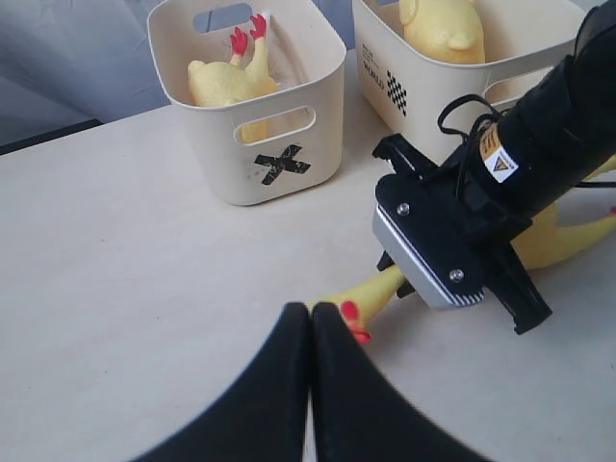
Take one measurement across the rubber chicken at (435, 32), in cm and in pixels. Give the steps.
Actual span ≈ 8.5 cm
Edge pixels: (404, 32), (483, 32)
Span in pixels = 483 − 404 = 79 px
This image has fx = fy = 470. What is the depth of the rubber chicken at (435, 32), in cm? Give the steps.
Depth = focal length × actual span / span in pixels = 470 × 8.5 / 79 = 50.6 cm
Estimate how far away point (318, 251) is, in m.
0.477
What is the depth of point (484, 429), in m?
0.355
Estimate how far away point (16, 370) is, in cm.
42.2
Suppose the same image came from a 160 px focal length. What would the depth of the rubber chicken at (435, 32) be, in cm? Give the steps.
Depth = focal length × actual span / span in pixels = 160 × 8.5 / 79 = 17.2 cm
